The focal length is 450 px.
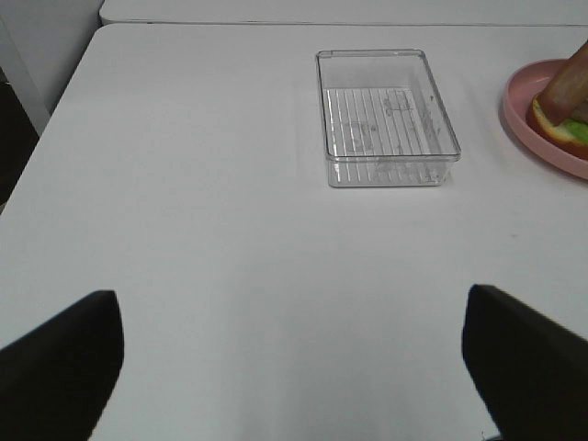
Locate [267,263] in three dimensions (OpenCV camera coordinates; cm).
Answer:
(-2.2, 5.8, 41.6)

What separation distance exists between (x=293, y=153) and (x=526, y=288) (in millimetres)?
266

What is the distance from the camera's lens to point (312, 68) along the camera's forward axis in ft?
2.03

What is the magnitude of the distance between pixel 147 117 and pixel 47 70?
14.1 cm

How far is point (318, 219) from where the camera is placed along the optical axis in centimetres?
45.0

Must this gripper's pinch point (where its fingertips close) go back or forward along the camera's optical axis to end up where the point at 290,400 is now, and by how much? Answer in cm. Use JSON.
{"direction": "forward", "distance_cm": 21.8}

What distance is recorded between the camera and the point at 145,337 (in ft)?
1.21

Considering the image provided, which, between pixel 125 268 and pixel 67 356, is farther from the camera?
pixel 125 268

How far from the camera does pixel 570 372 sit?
8.0 centimetres

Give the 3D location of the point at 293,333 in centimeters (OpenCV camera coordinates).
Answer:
(0.1, 10.9, 37.2)

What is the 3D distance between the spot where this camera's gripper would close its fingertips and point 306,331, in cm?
26.4

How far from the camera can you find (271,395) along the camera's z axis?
341 mm

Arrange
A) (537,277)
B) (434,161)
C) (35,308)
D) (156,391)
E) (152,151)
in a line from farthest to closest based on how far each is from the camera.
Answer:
(152,151)
(434,161)
(537,277)
(35,308)
(156,391)

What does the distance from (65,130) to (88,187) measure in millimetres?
103

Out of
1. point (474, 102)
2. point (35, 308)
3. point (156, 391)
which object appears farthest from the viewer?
point (474, 102)

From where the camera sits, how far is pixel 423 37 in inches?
26.51

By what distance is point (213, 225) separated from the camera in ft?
1.45

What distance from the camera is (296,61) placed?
63.0cm

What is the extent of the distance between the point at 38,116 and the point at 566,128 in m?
0.62

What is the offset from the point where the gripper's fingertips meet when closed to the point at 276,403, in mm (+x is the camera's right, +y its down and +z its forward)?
(-12, 118, 216)

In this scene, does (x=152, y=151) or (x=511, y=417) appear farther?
(x=152, y=151)

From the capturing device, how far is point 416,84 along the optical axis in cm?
56.4

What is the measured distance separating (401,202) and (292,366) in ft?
0.66

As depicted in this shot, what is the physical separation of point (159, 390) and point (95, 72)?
438 mm

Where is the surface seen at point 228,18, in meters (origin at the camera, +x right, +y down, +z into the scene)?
(-0.098, -0.277, 0.697)

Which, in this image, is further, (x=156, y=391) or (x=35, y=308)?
(x=35, y=308)

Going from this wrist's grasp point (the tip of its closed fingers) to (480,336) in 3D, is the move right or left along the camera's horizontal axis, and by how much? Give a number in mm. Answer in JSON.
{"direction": "right", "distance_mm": 46}
